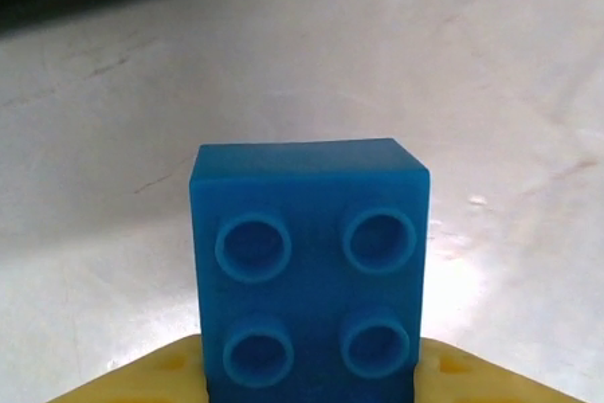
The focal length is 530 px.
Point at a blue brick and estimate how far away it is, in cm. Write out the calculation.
Pixel: (312, 230)
Edge pixels: (200, 316), (419, 316)
Span in the image = 419 - 200 = 219 px
Actual span ≈ 3.2 cm
Distance from the camera = focal length * actual span / span in the image = 530 * 3.2 / 219 = 7.7 cm
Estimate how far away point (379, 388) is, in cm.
7.2
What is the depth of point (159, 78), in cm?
11.6
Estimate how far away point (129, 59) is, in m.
0.11
